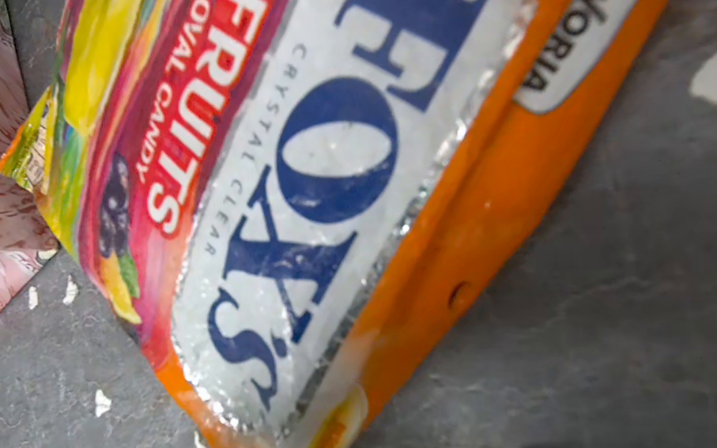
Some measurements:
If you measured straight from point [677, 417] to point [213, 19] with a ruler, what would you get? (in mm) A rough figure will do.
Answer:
97
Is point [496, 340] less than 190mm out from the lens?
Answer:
Yes.
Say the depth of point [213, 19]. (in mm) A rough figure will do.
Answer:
96
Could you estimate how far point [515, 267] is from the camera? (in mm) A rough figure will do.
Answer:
103
